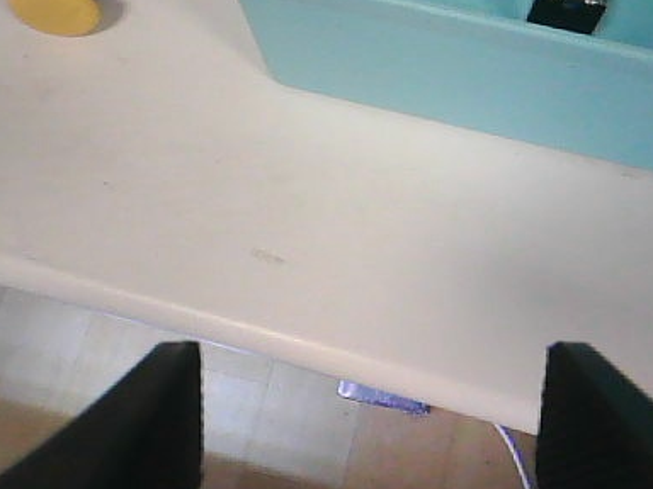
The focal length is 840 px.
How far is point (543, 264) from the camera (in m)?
0.36
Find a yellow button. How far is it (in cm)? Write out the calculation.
Location: (48, 0)
Edge pixels: (9, 4), (97, 4)
Size in pixels = 97 − 9 = 88 px
Real size ≈ 3.8 cm
Depth = focal length × real size / size in pixels = 840 × 3.8 / 88 = 36.3 cm
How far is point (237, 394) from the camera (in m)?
1.11
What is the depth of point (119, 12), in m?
0.39
